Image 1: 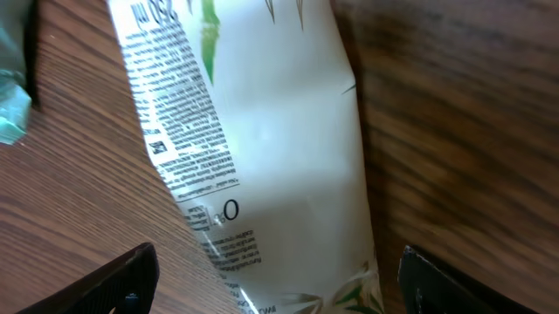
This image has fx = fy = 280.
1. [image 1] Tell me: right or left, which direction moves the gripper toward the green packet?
Left.
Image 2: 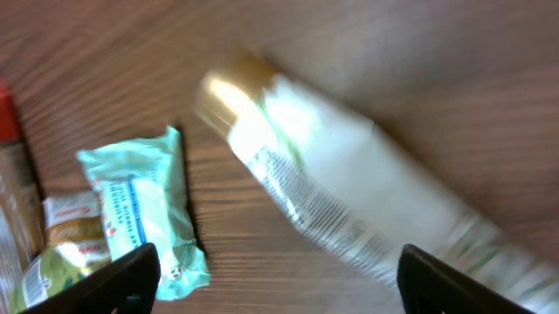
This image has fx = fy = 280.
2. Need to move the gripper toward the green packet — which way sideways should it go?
Left.
